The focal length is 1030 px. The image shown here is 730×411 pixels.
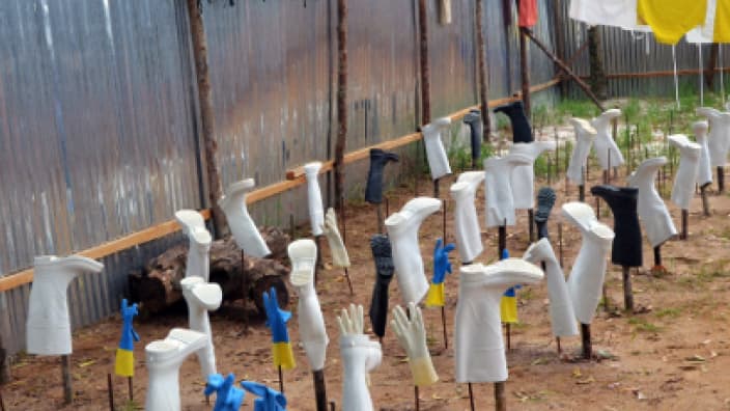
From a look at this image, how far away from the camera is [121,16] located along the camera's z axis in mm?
7145

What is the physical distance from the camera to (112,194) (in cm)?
703

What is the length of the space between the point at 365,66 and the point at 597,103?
5353 mm

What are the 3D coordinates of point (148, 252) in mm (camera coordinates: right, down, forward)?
(-1553, 339, 7395)

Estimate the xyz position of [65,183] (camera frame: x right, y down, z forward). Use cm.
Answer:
(-193, -14, 664)

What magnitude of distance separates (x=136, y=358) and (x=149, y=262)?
1.02 metres

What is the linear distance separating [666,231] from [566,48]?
11.5m

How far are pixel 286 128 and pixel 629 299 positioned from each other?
3798 millimetres

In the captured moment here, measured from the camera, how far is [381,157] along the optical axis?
8.20 meters

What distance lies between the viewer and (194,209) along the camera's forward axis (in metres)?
7.88

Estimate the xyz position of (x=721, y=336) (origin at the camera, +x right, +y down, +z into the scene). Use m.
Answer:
(2.06, 0.76, 5.95)

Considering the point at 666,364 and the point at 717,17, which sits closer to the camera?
the point at 666,364

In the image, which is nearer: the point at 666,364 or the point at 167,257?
the point at 666,364

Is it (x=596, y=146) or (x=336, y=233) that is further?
(x=596, y=146)

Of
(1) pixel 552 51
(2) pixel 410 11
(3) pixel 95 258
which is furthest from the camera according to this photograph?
(1) pixel 552 51

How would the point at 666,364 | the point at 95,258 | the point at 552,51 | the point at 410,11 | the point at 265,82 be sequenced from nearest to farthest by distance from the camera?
the point at 666,364 → the point at 95,258 → the point at 265,82 → the point at 410,11 → the point at 552,51

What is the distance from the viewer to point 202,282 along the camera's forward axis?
16.5ft

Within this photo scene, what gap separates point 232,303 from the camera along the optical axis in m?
7.02

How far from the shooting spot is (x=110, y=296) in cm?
703

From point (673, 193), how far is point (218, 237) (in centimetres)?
355

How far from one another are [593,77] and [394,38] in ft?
24.0

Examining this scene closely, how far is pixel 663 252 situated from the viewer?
790 centimetres

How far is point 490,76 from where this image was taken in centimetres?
1461
